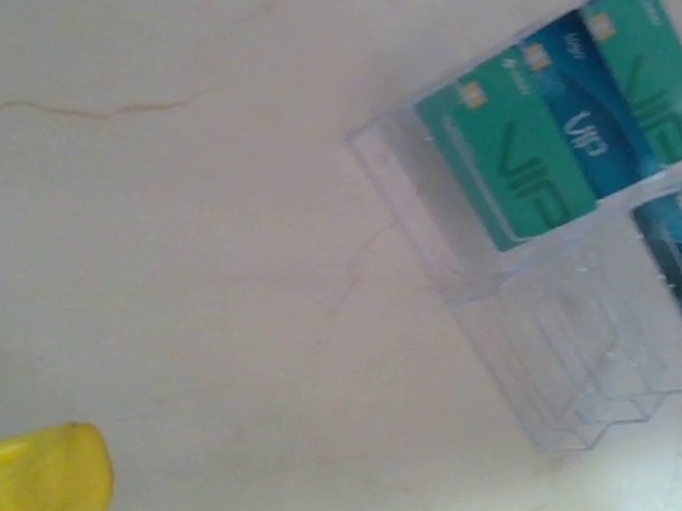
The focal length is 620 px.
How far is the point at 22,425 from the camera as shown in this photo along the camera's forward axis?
21.7 centimetres

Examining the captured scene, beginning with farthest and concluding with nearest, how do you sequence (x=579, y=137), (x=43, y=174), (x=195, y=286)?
1. (x=579, y=137)
2. (x=195, y=286)
3. (x=43, y=174)

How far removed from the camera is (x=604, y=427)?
356 mm

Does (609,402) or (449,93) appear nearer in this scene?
(449,93)

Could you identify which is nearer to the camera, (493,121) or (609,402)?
(493,121)

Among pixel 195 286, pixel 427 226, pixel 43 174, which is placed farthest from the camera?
pixel 427 226

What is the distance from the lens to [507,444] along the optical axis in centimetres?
31.8

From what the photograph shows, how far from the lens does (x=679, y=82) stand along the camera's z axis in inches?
10.31

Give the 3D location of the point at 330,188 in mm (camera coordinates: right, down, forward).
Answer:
(-5, -31, 287)

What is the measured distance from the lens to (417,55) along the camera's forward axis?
32.6 cm

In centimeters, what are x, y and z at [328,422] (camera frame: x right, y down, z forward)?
(-0.5, 7.1, 27.1)

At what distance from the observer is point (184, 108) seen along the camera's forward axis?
259mm

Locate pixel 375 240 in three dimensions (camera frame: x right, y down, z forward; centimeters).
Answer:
(1.7, -0.7, 29.6)

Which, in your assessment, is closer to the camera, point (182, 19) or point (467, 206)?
point (182, 19)

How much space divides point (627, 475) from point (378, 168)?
241 mm

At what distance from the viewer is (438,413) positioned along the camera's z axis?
300 mm

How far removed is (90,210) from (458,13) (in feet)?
0.758

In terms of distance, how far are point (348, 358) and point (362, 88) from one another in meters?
0.132

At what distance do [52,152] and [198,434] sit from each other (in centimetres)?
11.7

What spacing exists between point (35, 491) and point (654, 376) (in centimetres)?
39.2

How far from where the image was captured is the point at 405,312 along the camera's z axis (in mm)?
298

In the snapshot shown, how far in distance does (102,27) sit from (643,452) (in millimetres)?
374

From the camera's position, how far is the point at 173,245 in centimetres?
24.9
